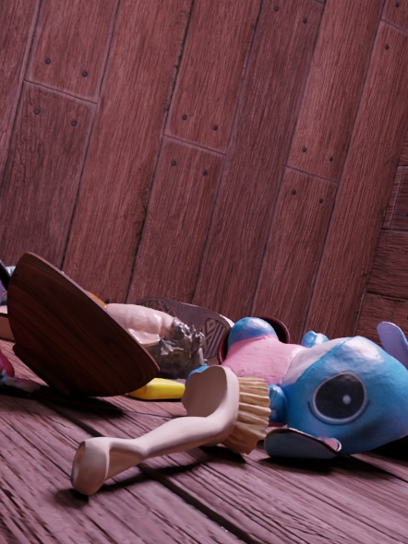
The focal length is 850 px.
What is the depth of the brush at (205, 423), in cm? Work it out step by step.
Opposite edges: (76, 452), (270, 400)
Physical span across the line of sight: about 12.4 cm
Apparent span = sqrt((270 - 76)^2 + (452 - 400)^2) = 201 px
Depth = focal length * physical span / apparent span = 850 * 12.4 / 201 = 52.4 cm
